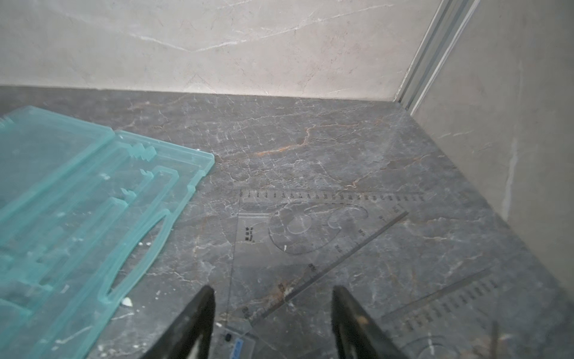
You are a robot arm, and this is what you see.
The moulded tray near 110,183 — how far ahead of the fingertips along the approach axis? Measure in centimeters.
13.8
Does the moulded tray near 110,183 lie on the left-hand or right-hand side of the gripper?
left
